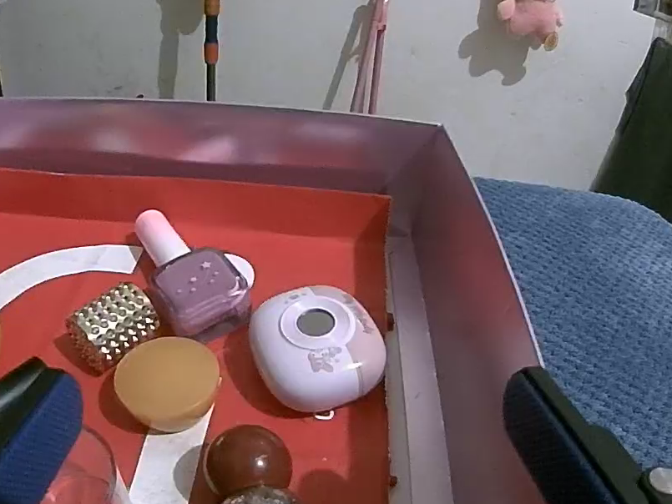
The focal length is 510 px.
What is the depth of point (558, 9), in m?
1.025
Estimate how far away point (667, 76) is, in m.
1.016
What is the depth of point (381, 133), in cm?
24.1
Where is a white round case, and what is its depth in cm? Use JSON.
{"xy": [320, 352], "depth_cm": 17.1}
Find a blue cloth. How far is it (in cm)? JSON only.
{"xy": [644, 340], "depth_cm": 21.5}
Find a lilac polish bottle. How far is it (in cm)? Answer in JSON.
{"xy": [199, 292], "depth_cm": 20.3}
